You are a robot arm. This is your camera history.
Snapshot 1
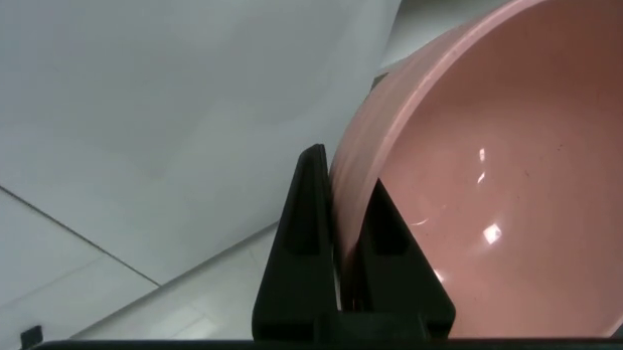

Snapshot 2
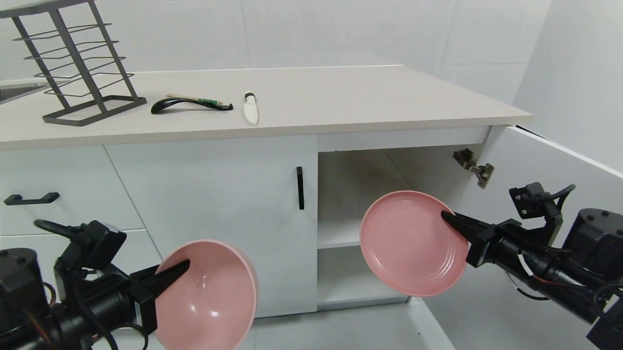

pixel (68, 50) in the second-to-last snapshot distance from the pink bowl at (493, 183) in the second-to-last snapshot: 246 millimeters
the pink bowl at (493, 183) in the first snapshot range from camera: 164 millimeters
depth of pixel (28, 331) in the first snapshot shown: 382 millimeters
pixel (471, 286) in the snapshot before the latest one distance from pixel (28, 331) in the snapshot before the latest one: 482 millimeters
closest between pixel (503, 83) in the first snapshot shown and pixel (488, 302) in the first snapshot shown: pixel (503, 83) in the first snapshot shown
